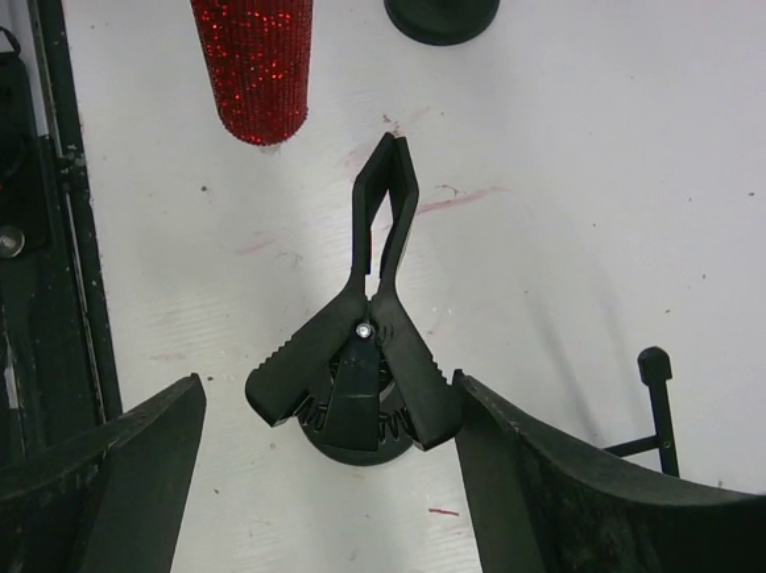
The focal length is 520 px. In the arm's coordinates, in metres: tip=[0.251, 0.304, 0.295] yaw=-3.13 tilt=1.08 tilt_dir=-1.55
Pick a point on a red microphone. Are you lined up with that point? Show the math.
Red microphone: at (255, 40)
Spot straight below the gripper: (326, 387)
Gap right in the image: about -0.021 m
Gap up in the image: about 0.105 m
Image right, in the arm's axes = (cos(yaw), sin(yaw)) = (cos(-3.13), sin(-3.13)) = (-1.000, -0.012)
Image up, in the arm's axes = (-sin(yaw), cos(yaw)) = (0.012, -1.000)
Move = gap right * image right + gap up * image up = -0.021 * (-1.000, -0.012) + 0.105 * (0.012, -1.000) = (0.022, -0.105) m
Target = tip + move = (0.251, 0.304) + (0.022, -0.105) = (0.273, 0.199) m
Distance to move = sqrt(0.022^2 + (-0.105)^2) = 0.107 m
Lined up (within 0.02 m)? 0.107 >= 0.02, so no
